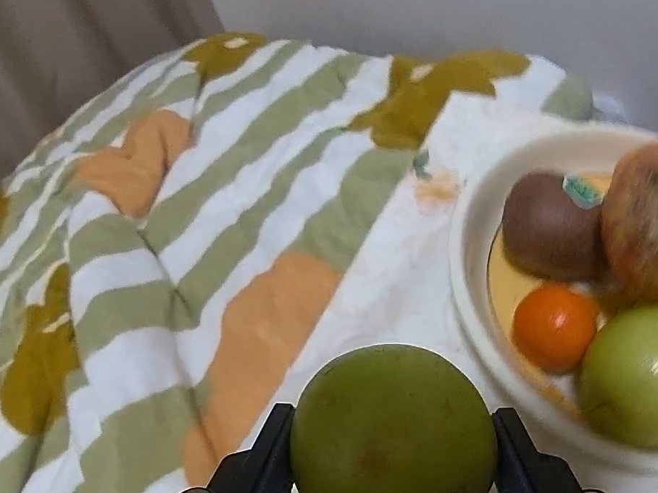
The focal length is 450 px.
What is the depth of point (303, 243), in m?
0.432
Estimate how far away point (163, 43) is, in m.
1.004
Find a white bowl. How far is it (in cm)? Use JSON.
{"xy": [590, 148], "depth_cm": 23.9}
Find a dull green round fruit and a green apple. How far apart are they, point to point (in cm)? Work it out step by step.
Dull green round fruit: pixel (393, 439), depth ≈ 9.0 cm
Green apple: pixel (646, 370), depth ≈ 13.2 cm
Offset in the image plane ≈ 8.5 cm
Depth offset = 13.2 - 9.0 = 4.2 cm
Straight-line distance = √(offset in the image plane² + depth offset²) = √(8.5² + 4.2²) = 9.5 cm
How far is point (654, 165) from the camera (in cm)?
14.3
